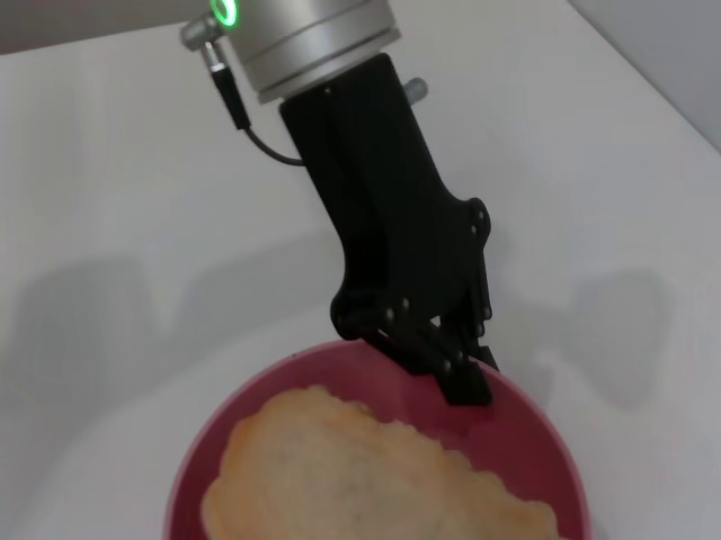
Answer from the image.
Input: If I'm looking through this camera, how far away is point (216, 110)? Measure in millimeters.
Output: about 549 mm
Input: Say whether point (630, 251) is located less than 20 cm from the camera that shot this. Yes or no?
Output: no
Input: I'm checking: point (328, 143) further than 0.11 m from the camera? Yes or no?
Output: yes
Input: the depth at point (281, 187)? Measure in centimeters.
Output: about 49.2 cm
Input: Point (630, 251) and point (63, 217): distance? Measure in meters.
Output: about 0.382 m
